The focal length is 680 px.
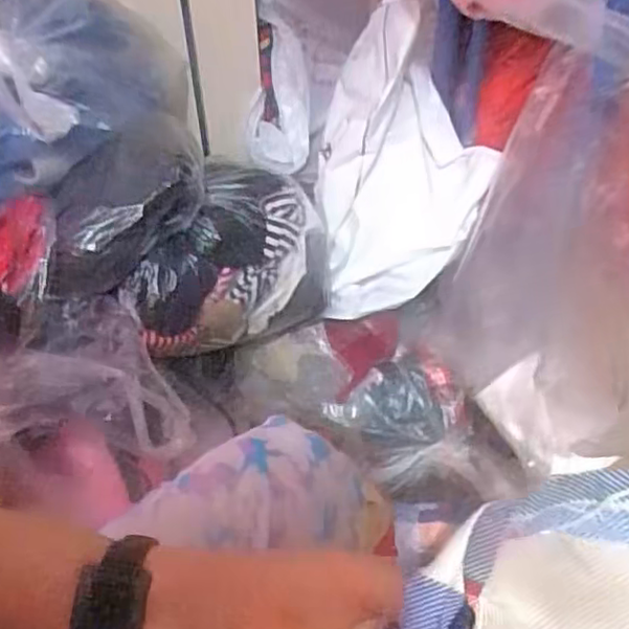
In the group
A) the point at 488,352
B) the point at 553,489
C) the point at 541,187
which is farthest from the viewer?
the point at 488,352

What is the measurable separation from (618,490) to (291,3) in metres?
0.785

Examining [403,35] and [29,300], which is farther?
[403,35]

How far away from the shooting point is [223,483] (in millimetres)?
472

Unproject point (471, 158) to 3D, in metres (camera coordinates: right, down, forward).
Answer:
(0.174, -0.173, 0.783)

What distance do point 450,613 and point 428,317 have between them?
61.6 centimetres

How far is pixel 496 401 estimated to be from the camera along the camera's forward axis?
79.4cm

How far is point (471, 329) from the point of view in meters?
0.815

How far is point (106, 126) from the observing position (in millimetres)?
655

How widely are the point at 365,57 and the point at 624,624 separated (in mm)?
710

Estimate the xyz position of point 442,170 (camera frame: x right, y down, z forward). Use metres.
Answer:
(0.144, -0.163, 0.796)

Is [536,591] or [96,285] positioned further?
[96,285]

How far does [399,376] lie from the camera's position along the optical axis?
892 millimetres

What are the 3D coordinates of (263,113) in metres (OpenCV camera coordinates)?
(-0.066, -0.254, 0.878)

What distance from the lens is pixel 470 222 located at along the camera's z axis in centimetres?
78.3

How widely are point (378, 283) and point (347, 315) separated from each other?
52 mm

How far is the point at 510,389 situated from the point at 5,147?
57.5cm

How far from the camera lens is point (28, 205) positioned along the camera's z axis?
0.597 metres

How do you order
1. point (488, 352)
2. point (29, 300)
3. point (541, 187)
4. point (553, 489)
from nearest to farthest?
point (553, 489) < point (29, 300) < point (541, 187) < point (488, 352)

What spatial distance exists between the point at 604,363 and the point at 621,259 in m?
0.112

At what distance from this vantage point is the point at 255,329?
75.2 cm

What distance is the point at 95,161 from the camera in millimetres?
638

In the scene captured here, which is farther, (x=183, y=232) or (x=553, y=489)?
(x=183, y=232)
